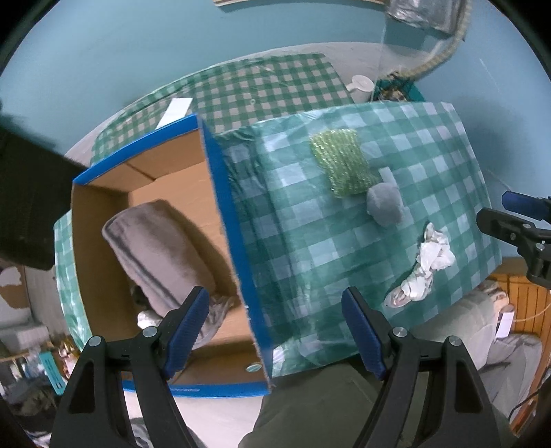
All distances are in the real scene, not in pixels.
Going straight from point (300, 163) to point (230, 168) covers 10.4 cm.
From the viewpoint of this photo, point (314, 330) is 27.1 cm away.
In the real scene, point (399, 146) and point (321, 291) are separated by 26.9 cm, point to point.
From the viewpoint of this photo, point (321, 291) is 27.6 cm away.
